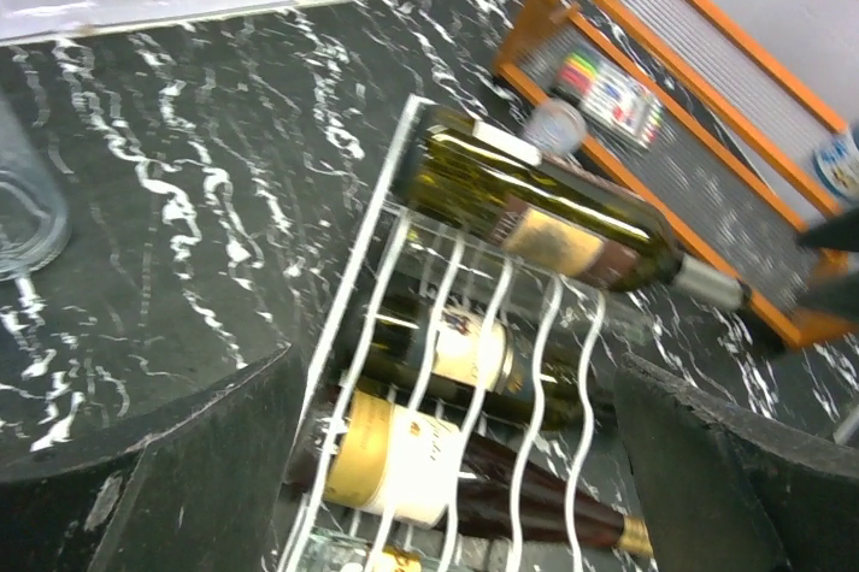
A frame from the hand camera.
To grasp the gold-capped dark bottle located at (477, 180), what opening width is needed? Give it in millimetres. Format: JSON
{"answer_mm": 71}
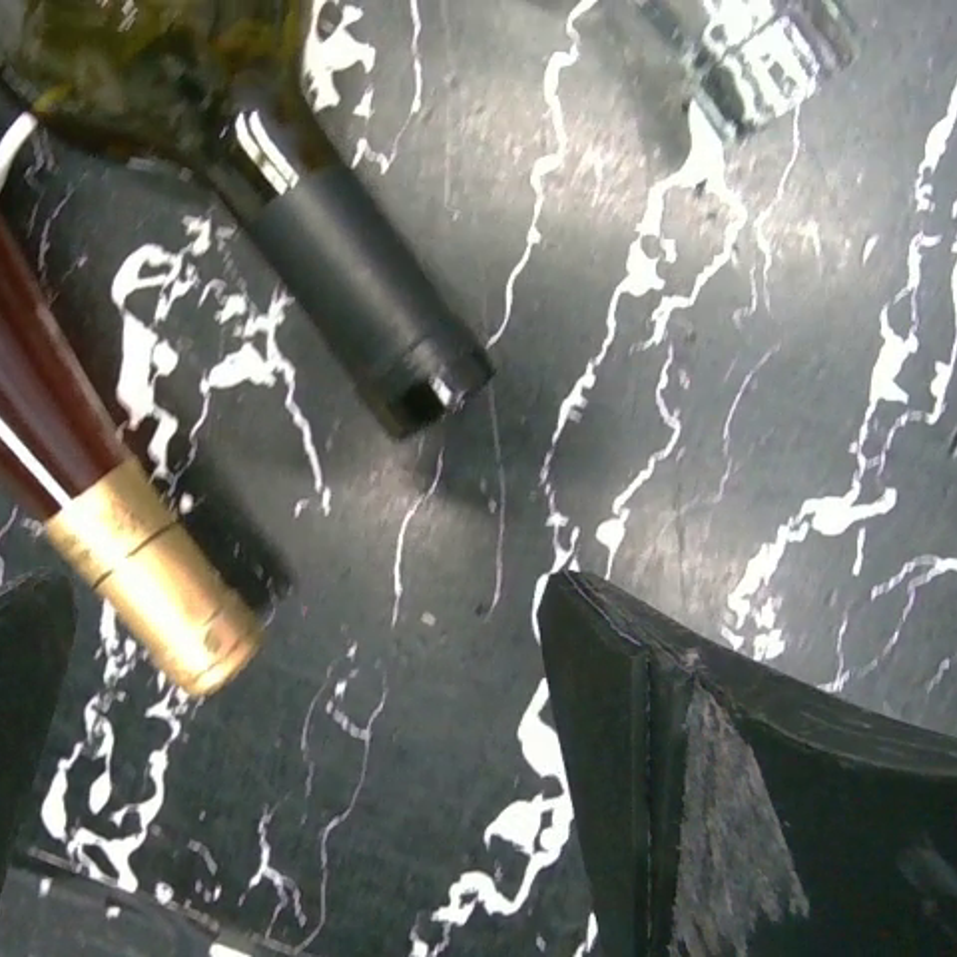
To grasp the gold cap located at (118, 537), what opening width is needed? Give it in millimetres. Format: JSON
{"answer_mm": 27}
